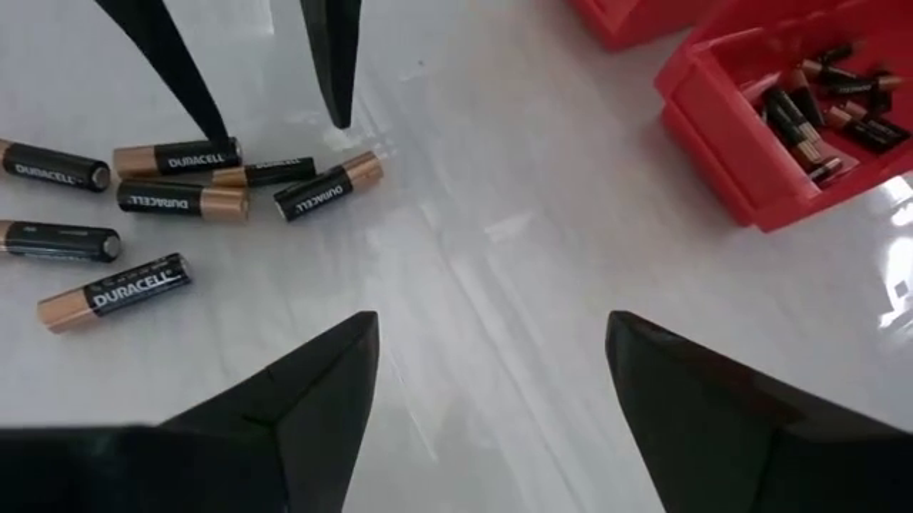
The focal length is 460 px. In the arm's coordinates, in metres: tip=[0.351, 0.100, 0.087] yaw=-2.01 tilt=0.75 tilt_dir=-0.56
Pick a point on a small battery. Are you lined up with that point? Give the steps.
Small battery: at (77, 307)
Spot straight below the gripper: (456, 380)
Offset right in the image ≈ -0.143 m
Offset up in the image ≈ 0.021 m
Image right, in the arm's axes = (cos(yaw), sin(yaw)) = (cos(-2.01), sin(-2.01)) = (-0.425, -0.905)
Image up, in the arm's axes = (-sin(yaw), cos(yaw)) = (0.905, -0.425)
Move = offset right × image right + offset up × image up = -0.143 × (-0.425, -0.905) + 0.021 × (0.905, -0.425) = (0.080, 0.120) m
Goal = tip + move = (0.351, 0.100) + (0.080, 0.120) = (0.431, 0.220) m
Length of the move = √(0.080² + 0.120²) = 0.144 m
Lined up (within 0.02 m)? 0.144 ≥ 0.02, so no
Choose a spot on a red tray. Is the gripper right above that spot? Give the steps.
Red tray: at (756, 36)
Spot straight below the gripper: (456, 380)
Offset right in the image ≈ 0.151 m
Offset up in the image ≈ 0.168 m
Image right, in the arm's axes = (cos(yaw), sin(yaw)) = (cos(-2.01), sin(-2.01)) = (-0.425, -0.905)
Image up, in the arm's axes = (-sin(yaw), cos(yaw)) = (0.905, -0.425)
Move = offset right × image right + offset up × image up = 0.151 × (-0.425, -0.905) + 0.168 × (0.905, -0.425) = (0.088, -0.208) m
Goal = tip + move = (0.351, 0.100) + (0.088, -0.208) = (0.439, -0.108) m
Length of the move = √(0.088² + (-0.208)²) = 0.226 m
Lined up (within 0.02 m)? 0.226 ≥ 0.02, so no
